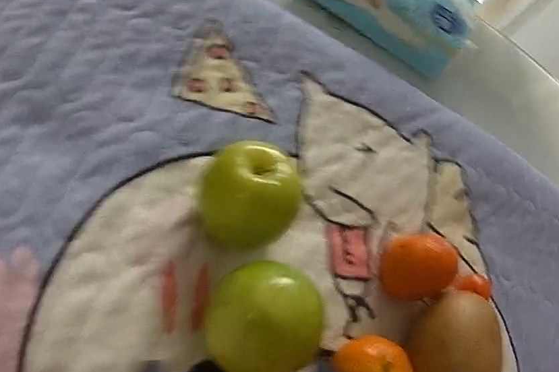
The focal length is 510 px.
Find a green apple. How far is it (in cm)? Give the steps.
Pixel: (263, 315)
Endpoints: (207, 310), (320, 332)
Span in the image = sqrt((320 - 207)**2 + (332 - 310)**2) = 115 px
Real span ~ 4.4 cm
Depth = focal length * real span / span in the image = 510 * 4.4 / 115 = 19.5 cm
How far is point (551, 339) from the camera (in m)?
0.29
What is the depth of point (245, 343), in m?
0.18
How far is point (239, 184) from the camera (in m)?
0.20
